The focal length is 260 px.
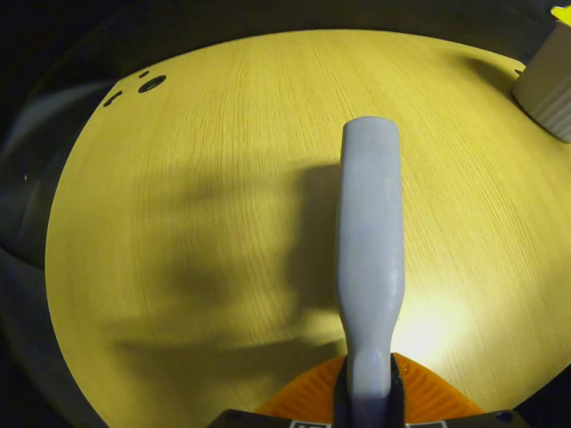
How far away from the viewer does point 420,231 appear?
167mm

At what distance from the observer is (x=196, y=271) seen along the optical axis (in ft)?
0.575

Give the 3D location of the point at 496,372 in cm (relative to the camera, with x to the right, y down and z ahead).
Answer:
(15.3, 14.2, 11.0)

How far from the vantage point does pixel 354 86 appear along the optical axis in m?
0.241

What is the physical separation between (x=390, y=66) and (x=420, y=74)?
41 millimetres

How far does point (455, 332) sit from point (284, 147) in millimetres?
210

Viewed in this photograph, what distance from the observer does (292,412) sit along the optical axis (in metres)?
0.070

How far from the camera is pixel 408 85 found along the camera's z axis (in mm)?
243

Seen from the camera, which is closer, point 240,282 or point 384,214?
point 384,214

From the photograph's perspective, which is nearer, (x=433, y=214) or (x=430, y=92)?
(x=433, y=214)

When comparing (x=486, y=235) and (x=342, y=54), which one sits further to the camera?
(x=342, y=54)

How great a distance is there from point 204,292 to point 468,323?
192 mm

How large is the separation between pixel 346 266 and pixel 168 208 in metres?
0.160

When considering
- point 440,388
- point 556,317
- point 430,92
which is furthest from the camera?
point 430,92

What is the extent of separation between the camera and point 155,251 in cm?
18.6

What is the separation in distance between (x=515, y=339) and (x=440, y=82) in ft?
1.124

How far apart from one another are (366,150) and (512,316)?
0.602ft

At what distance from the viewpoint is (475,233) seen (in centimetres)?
15.9

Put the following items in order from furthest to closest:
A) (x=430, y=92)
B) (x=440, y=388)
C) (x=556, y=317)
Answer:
(x=430, y=92) → (x=556, y=317) → (x=440, y=388)

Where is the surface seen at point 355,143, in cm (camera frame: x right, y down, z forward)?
(3.2, -4.0, 11.9)

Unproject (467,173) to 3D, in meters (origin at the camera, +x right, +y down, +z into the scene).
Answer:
(0.156, -0.047, 0.184)

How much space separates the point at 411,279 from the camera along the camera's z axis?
153 mm

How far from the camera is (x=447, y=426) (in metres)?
0.039
